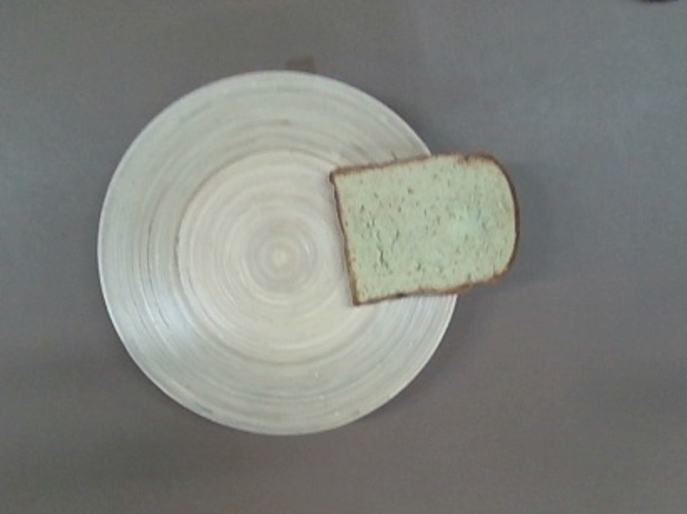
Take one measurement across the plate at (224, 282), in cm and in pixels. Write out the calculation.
Actual span ≈ 30.3 cm
Edge pixels: (237, 75), (305, 433)
Span in pixels = √((305 - 237)² + (433 - 75)²) = 364 px
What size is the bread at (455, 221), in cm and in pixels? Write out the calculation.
Actual span ≈ 14.1 cm
Edge pixels: (343, 238), (517, 213)
Span in pixels = √((517 - 343)² + (238 - 213)²) = 176 px
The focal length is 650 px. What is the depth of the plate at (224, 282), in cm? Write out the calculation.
Distance = focal length · actual span / span in pixels = 650 · 30.3 / 364 = 54.1 cm
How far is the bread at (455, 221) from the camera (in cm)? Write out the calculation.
Distance = focal length · actual span / span in pixels = 650 · 14.1 / 176 = 52.1 cm
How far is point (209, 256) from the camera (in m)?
0.566
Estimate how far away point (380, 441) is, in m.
0.602
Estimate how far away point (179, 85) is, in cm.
55.5
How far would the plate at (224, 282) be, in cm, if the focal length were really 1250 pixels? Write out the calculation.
Distance = focal length · actual span / span in pixels = 1250 · 30.3 / 364 = 104.1 cm
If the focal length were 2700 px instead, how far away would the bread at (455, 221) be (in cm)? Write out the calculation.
Distance = focal length · actual span / span in pixels = 2700 · 14.1 / 176 = 216.3 cm
